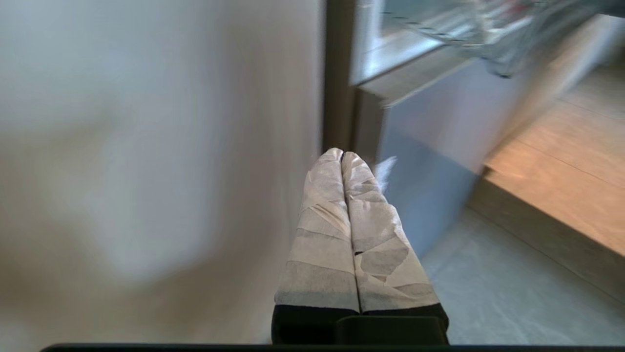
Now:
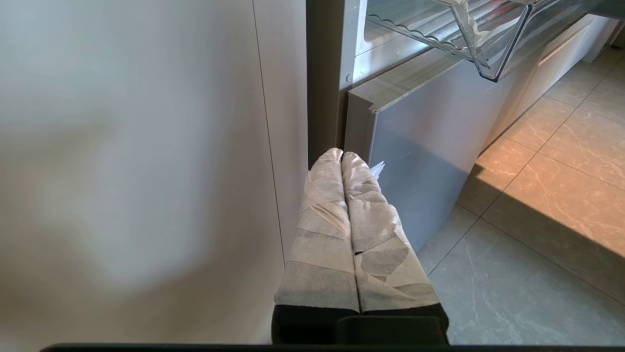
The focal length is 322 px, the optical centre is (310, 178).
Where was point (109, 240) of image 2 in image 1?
[124, 227]
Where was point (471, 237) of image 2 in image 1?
[479, 239]
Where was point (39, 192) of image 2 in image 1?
[62, 177]
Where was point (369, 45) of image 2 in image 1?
[381, 41]
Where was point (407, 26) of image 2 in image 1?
[420, 23]
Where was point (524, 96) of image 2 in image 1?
[536, 98]
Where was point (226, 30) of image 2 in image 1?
[242, 24]
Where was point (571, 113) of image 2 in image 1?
[584, 116]
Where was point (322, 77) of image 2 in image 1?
[334, 74]
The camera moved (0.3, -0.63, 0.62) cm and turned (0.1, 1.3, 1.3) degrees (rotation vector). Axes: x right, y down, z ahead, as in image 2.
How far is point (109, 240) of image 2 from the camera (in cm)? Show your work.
In image 1: (124, 227)
Lens distortion: small
Corrected for the turn = (124, 227) rotated by (-0.1, -1.3, -1.3) degrees = (115, 233)
Parallax in y = 233 - 240 = -7 px, too small to triangulate
Estimated depth ≈ 32.2 cm
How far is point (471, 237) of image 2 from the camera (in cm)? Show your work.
In image 1: (479, 239)
Lens distortion: small
Corrected for the turn = (479, 239) rotated by (-0.1, -1.3, -1.3) degrees = (471, 235)
Parallax in y = 235 - 237 = -2 px, too small to triangulate
Estimated depth ≈ 120.0 cm
